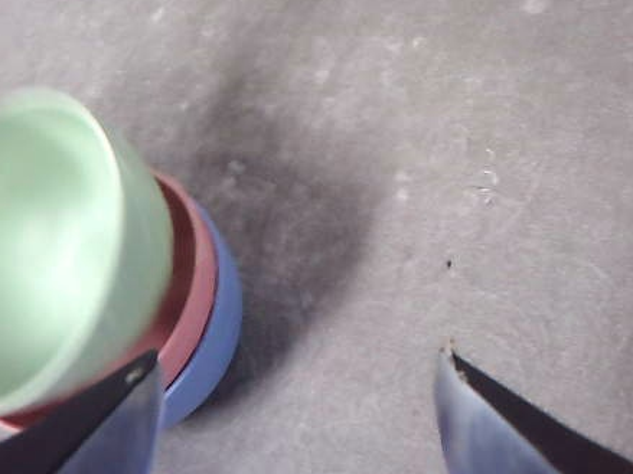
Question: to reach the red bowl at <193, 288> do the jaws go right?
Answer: No.

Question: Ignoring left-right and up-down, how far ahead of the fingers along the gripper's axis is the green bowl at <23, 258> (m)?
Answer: 0.183

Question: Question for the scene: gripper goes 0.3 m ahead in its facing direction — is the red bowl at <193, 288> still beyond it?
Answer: No.

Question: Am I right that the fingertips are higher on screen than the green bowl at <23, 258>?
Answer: No.

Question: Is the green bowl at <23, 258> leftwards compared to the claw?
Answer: Yes.

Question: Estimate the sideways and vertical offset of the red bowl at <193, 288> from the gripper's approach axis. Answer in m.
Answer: 0.047 left; 0.053 down

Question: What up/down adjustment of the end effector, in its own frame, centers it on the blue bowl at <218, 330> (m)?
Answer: 0.084 down

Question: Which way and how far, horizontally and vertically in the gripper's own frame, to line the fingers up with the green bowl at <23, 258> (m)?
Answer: 0.136 left; 0.052 down

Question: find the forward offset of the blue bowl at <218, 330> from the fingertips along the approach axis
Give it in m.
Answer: 0.166

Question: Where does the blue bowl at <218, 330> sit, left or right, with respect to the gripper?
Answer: left

